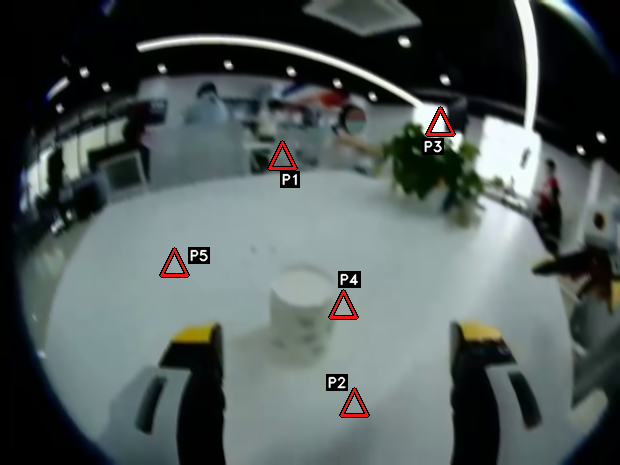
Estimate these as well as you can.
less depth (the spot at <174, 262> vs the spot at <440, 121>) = spot at <174, 262>
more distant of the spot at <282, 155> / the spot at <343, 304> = spot at <282, 155>
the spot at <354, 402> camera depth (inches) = 6
